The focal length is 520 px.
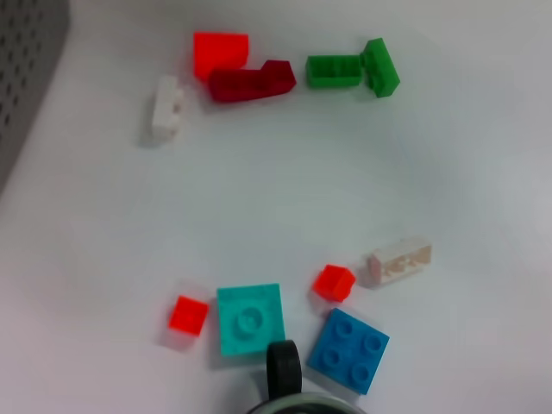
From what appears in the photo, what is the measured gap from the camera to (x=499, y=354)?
0.909 ft

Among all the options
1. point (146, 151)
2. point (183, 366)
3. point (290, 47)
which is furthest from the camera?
point (290, 47)

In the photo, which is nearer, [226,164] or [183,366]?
[183,366]

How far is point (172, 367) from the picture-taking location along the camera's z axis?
0.821ft

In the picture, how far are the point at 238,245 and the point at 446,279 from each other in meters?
0.114

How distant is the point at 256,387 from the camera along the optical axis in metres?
0.253

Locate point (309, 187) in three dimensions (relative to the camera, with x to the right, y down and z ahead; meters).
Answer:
(0.022, -0.013, 0.291)

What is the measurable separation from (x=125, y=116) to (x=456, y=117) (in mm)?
195

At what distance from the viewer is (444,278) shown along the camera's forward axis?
0.286 meters

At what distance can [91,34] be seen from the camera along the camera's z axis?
0.301 meters

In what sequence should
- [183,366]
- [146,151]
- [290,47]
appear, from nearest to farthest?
[183,366] → [146,151] → [290,47]

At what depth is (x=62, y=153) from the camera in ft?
0.903

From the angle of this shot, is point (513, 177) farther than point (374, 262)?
Yes

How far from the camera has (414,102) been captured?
1.049 feet

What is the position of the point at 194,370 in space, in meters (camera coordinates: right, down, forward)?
(-0.036, 0.076, 0.251)

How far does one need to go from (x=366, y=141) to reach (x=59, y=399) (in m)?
0.208

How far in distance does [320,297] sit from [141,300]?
90 mm

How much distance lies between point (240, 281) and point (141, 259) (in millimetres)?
51

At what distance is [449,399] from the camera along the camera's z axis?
26.6cm

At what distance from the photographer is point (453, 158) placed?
0.311m

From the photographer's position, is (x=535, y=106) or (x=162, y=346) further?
(x=535, y=106)

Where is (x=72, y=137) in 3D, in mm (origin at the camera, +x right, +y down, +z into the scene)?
(-104, -39, 279)

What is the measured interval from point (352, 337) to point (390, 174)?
0.320 feet
